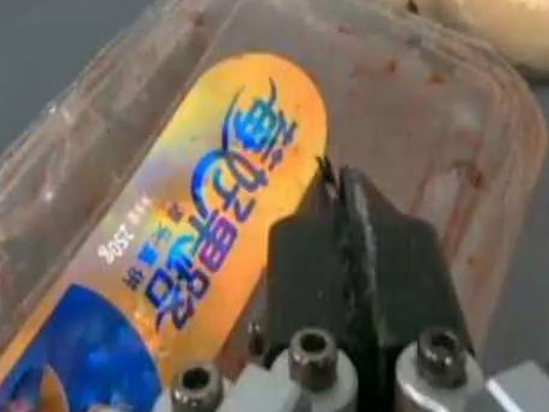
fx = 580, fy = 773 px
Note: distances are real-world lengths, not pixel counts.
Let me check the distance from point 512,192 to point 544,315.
around 3.0 centimeters
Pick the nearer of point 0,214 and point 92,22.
point 0,214
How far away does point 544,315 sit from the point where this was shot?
around 15.0 centimeters
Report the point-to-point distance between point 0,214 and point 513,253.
around 14.6 centimeters
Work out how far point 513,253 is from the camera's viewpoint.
around 15.9 centimeters
